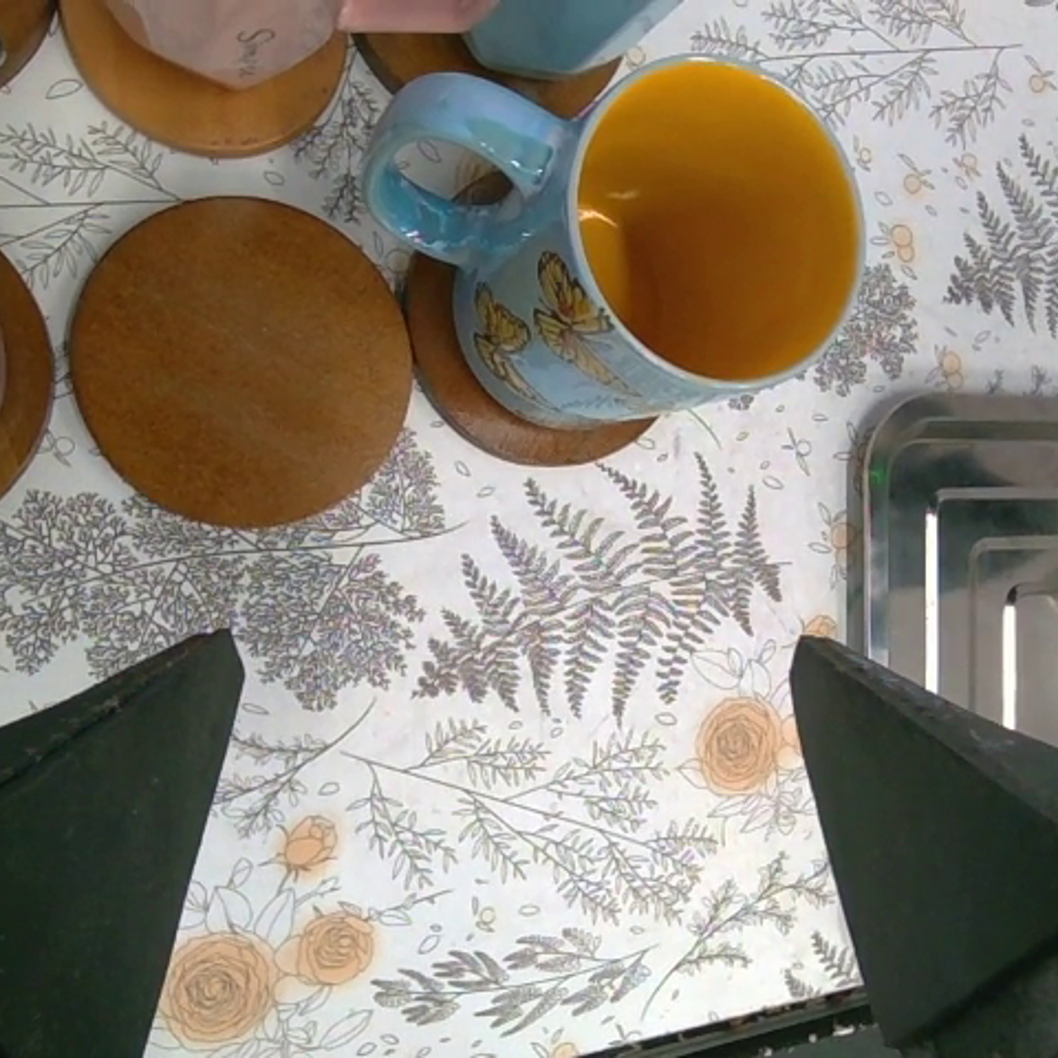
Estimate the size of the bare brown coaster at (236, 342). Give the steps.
True size ~ 10.8 cm
Opposite edges: (165, 210), (316, 512)
Size in the image = sqrt((316 - 165)**2 + (512 - 210)**2) = 338 px
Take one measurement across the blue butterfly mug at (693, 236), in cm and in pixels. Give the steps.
True size ~ 13.0 cm
Opposite edges: (433, 257), (860, 224)
Size in the image = sqrt((860 - 433)**2 + (257 - 224)**2) = 428 px
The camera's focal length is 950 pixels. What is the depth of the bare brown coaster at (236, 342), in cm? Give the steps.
Depth = focal length * true size / size in the image = 950 * 10.8 / 338 = 30.4 cm
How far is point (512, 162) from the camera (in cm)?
23.4
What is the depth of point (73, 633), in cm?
30.7
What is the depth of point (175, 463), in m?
0.305
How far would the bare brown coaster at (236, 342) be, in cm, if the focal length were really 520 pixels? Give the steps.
Depth = focal length * true size / size in the image = 520 * 10.8 / 338 = 16.6 cm
